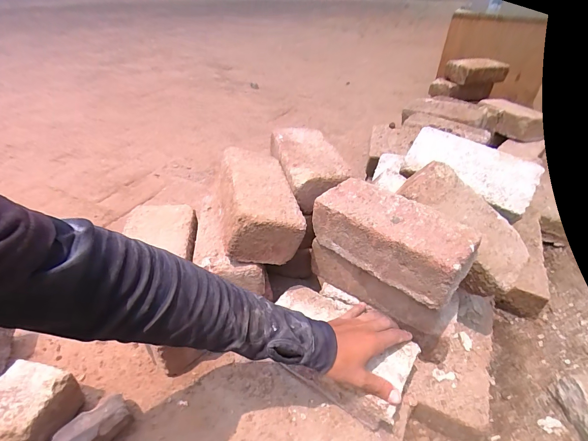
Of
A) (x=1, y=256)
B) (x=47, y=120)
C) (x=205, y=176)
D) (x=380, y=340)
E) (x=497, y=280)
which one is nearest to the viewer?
(x=1, y=256)

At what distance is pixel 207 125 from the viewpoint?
1330 millimetres

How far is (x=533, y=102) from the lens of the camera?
1268 millimetres

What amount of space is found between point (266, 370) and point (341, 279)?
18.7 centimetres

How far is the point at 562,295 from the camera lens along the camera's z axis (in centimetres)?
74.6

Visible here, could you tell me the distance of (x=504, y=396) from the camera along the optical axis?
22.07 inches

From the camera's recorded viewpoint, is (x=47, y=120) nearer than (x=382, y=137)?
No

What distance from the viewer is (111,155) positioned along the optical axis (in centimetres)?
109.8

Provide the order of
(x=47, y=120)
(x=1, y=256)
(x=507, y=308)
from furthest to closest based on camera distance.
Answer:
(x=47, y=120)
(x=507, y=308)
(x=1, y=256)

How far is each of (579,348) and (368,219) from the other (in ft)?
1.847

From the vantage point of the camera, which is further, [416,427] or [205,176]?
[205,176]

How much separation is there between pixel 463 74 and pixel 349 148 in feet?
1.434

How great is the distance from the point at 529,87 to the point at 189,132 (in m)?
1.352

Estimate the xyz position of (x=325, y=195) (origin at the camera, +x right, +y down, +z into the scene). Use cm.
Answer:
(4.6, -3.6, 46.6)

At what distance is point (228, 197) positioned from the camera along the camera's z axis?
1.552 ft

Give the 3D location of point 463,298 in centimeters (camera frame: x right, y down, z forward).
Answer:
(32.8, 15.0, 62.0)

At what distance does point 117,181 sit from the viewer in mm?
947

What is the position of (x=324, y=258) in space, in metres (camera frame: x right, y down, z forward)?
(0.049, 0.061, 0.510)

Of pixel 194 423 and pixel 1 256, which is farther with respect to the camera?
pixel 194 423

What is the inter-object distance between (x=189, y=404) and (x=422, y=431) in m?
0.357

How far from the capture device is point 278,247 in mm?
459

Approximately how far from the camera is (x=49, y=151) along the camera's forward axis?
1078 mm

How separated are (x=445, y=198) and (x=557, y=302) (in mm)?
496
